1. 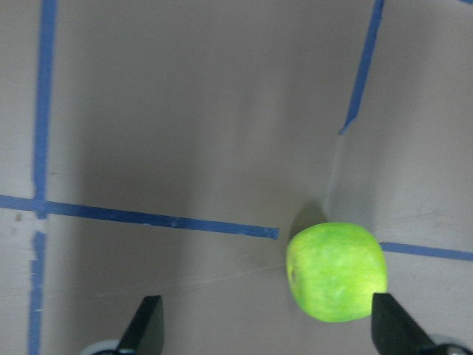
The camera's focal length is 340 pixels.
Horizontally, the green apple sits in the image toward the right.
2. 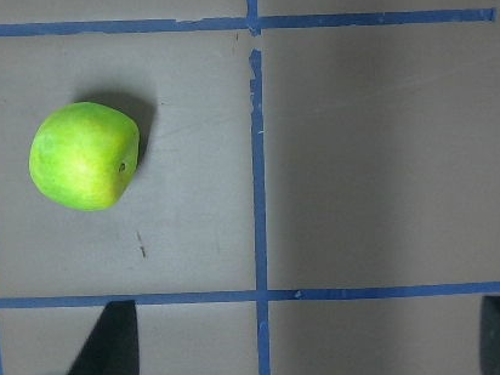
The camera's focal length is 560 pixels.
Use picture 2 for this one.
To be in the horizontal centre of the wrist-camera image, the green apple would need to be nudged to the right.
